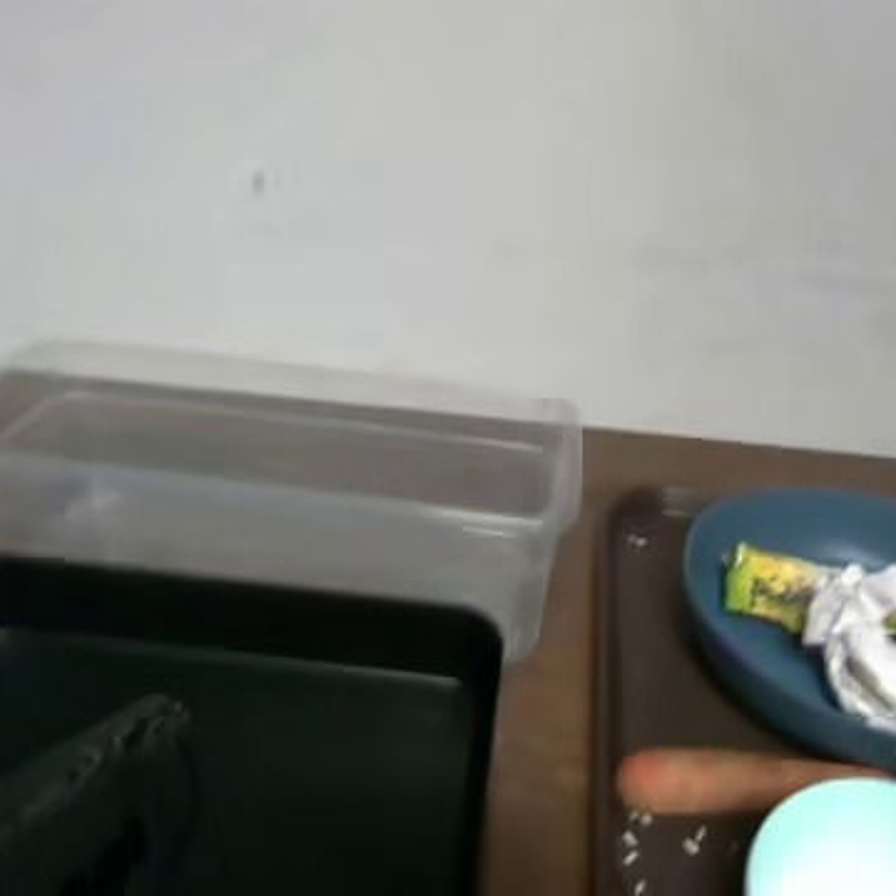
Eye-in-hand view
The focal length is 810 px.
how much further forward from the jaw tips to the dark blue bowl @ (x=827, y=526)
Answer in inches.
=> 14.4 inches
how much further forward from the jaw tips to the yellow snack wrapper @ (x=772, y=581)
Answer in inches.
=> 12.7 inches
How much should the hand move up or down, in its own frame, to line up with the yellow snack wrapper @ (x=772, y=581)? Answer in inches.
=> down 8.2 inches
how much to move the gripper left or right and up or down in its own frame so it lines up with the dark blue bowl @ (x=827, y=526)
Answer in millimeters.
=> right 175 millimeters and down 195 millimeters
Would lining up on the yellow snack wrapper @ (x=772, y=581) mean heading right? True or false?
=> true
